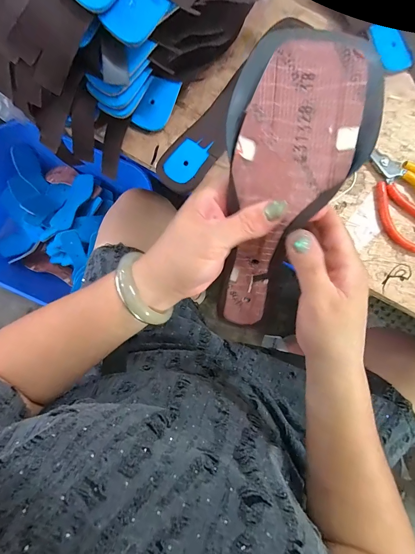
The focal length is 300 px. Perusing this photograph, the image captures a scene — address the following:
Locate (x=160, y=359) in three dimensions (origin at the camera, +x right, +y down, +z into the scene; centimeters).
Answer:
(-6.5, 11.5, 41.2)

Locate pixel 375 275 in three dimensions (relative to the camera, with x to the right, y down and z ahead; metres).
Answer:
(0.200, -0.002, 0.353)

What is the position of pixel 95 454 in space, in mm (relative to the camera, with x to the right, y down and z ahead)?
(-73, 115, 193)

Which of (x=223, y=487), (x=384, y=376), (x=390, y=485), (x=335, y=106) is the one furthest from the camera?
(x=384, y=376)

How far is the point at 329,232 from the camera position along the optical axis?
23.9 cm

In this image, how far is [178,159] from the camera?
14.52 inches

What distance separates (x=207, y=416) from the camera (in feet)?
0.994

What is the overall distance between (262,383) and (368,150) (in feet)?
1.201

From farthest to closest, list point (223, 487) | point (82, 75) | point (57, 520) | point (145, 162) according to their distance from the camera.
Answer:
1. point (145, 162)
2. point (82, 75)
3. point (223, 487)
4. point (57, 520)

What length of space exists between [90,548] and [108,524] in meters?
0.013

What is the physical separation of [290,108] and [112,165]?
10.61 inches

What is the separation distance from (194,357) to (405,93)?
456 millimetres

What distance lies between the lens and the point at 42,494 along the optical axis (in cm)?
16.8

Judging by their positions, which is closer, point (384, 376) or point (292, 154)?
point (292, 154)

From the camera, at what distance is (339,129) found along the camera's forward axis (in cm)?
20.7

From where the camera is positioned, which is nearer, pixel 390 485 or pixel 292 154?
pixel 292 154

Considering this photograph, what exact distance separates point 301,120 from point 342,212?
0.643 feet

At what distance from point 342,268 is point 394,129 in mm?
286

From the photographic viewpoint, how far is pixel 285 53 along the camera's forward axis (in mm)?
197

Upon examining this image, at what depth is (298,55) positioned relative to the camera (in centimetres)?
19.7

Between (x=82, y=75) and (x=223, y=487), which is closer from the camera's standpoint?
(x=223, y=487)

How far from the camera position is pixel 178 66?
0.376 meters

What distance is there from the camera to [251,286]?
0.286 metres
